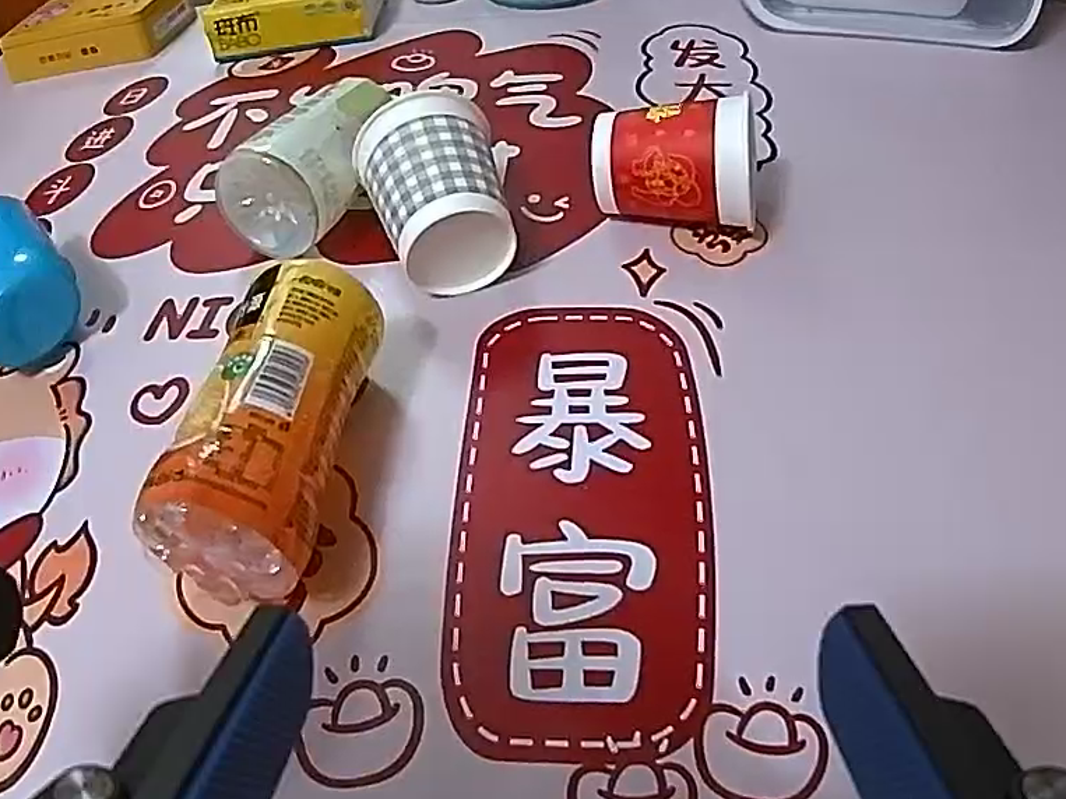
### Would pulling the grey checked paper cup at pixel (425, 161) toward the red paper cup at pixel (682, 161) mean dragging it to the left in the image?
no

### Counting sideways only, which of the orange juice bottle at pixel (231, 496) or the red paper cup at pixel (682, 161) sits farther from the right side of the frame?
the orange juice bottle

### If you tore the picture into two strips with a vertical tear separating the orange juice bottle at pixel (231, 496) from the grey checked paper cup at pixel (425, 161), which strip would the grey checked paper cup at pixel (425, 161) be on, the left or right strip?
right

